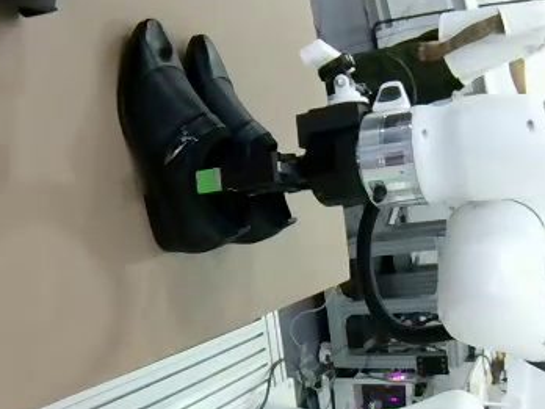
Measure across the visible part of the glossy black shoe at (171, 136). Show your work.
Physical span ~ 10.2 cm
Edge pixels: (131, 149), (220, 122)
Span in pixels = sqrt((220 - 131)**2 + (149 - 122)**2) = 93 px
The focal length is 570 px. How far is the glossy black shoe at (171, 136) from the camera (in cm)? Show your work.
Depth = focal length * physical span / span in pixels = 570 * 10.2 / 93 = 62.5 cm
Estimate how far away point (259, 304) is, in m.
0.809
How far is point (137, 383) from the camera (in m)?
0.801
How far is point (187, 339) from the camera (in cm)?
68.0
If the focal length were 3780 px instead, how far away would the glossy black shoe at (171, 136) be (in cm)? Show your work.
Depth = focal length * physical span / span in pixels = 3780 * 10.2 / 93 = 414.6 cm
